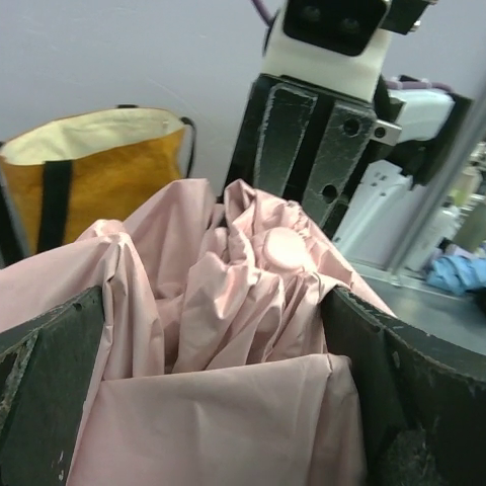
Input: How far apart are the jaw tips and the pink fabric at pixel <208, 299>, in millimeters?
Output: 17
